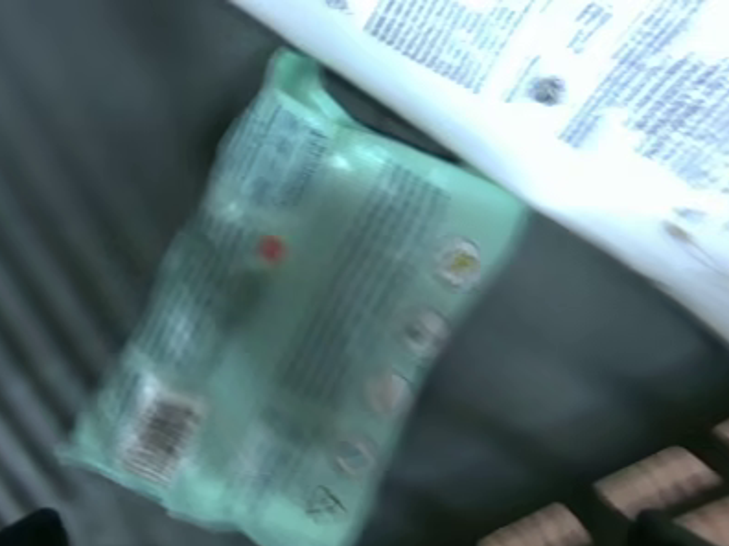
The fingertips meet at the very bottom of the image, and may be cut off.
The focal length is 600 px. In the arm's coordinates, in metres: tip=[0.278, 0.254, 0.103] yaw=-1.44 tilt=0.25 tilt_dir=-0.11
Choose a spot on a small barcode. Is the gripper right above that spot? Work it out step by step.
Small barcode: pixel (161, 432)
Spot straight below the gripper: (316, 388)
Error right in the image ≈ -0.045 m
Error up in the image ≈ -0.012 m
Image right, in the arm's axes = (cos(yaw), sin(yaw)) = (cos(-1.44), sin(-1.44)) = (0.130, -0.991)
Image up, in the arm's axes = (-sin(yaw), cos(yaw)) = (0.991, 0.130)
Move = error right * image right + error up * image up = -0.045 * (0.130, -0.991) + (-0.012) * (0.991, 0.130) = (-0.018, 0.043) m
Goal = tip + move = (0.278, 0.254) + (-0.018, 0.043) = (0.260, 0.297) m
Distance to move = sqrt((-0.018)^2 + 0.043^2) = 0.047 m
Lined up (within 0.02 m)? 0.047 >= 0.02, so no
